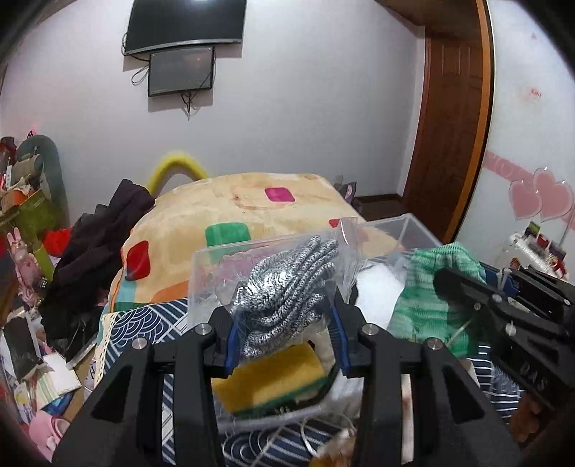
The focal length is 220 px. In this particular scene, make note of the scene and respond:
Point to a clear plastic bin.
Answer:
(417, 226)

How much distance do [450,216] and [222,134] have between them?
1949 mm

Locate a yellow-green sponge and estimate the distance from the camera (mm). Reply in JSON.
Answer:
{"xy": [270, 380], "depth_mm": 106}

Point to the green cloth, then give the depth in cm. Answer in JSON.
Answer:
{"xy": [424, 294], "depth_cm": 11.9}

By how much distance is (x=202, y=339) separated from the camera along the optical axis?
0.070m

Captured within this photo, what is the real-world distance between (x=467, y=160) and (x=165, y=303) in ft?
6.769

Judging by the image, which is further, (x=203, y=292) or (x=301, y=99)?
(x=301, y=99)

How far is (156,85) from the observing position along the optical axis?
0.870m

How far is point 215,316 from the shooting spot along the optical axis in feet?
0.284

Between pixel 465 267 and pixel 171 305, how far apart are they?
11.20 inches

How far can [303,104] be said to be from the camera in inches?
52.75

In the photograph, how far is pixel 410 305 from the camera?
0.124 meters

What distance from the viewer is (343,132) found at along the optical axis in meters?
1.570

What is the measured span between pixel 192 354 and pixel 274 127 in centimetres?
149.9

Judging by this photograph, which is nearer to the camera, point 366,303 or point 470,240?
point 366,303

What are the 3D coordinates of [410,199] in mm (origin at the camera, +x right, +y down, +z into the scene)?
(1270, -336, 2016)

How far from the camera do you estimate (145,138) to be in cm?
105.8

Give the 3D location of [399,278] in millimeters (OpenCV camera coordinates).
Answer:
(145, 60, 258)

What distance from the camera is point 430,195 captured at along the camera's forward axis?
176.9cm

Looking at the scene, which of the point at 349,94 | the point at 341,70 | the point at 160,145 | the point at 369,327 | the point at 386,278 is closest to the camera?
the point at 369,327

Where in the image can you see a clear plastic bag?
(287, 287)
